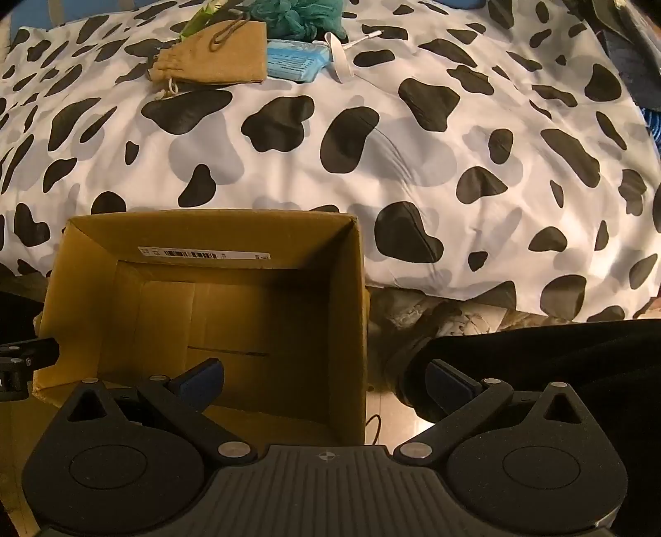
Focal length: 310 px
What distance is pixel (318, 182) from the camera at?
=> 27.0 centimetres.
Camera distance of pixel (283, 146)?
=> 27.1 centimetres.
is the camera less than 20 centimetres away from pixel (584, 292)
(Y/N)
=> N.
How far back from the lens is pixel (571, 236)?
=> 27.5 centimetres.
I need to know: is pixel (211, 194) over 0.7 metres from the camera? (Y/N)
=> N.
